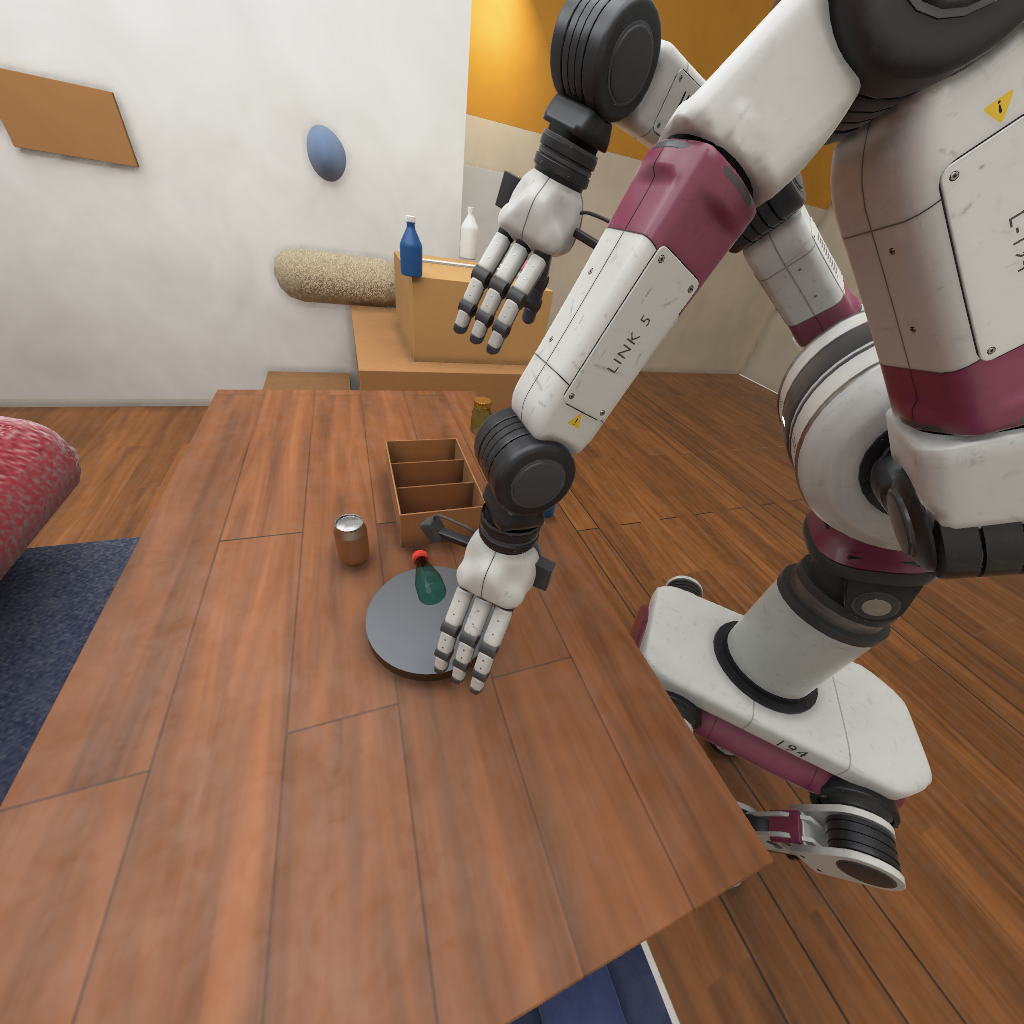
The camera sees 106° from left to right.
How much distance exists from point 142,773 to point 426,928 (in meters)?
0.314

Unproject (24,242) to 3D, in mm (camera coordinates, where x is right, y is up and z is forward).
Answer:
(-2127, 1176, 1653)

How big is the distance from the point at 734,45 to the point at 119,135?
148.09 inches

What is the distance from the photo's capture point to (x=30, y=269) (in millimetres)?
1708

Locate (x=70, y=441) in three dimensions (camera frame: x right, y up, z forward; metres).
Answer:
(-2.153, 0.344, 1.847)

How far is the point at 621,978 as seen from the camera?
412 millimetres

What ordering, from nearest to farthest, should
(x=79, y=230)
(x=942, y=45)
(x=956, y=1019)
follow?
(x=942, y=45) → (x=956, y=1019) → (x=79, y=230)

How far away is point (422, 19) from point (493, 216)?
105.5 cm

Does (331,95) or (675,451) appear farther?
(675,451)

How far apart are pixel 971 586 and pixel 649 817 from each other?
2.808 m

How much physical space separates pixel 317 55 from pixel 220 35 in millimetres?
347

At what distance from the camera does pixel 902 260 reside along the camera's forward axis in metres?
0.227

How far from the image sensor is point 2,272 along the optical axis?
1686 millimetres

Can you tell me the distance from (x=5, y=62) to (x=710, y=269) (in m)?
2.708

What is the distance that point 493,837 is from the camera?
37.8 cm

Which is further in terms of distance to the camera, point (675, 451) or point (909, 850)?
point (675, 451)

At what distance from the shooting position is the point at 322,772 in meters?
0.399

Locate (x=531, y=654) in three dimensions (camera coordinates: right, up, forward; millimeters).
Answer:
(28, -203, 539)

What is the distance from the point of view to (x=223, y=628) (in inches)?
19.77

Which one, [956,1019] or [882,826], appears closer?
[882,826]

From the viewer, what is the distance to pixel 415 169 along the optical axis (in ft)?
6.298

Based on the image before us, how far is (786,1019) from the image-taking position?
0.782 metres

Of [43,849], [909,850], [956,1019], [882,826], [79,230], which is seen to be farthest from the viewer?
[79,230]
